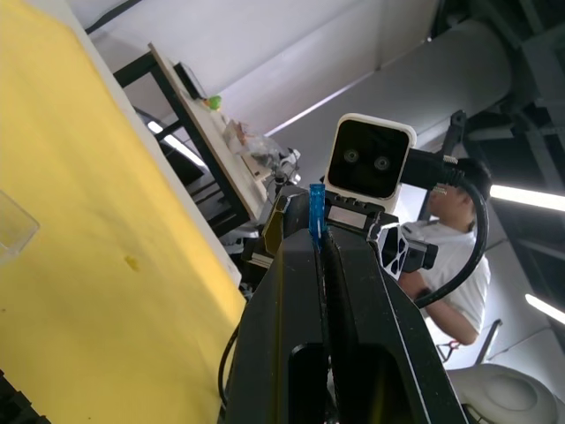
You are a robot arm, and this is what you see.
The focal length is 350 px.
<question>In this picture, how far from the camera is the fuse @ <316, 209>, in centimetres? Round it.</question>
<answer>10 centimetres</answer>
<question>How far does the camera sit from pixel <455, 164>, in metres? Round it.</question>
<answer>0.21 metres</answer>
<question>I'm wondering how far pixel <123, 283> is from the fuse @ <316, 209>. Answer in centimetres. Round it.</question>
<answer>27 centimetres</answer>
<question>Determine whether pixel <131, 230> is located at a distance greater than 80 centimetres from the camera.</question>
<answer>no</answer>
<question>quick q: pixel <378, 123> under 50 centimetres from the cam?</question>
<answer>yes</answer>
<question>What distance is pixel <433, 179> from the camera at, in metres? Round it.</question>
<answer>0.20 metres</answer>
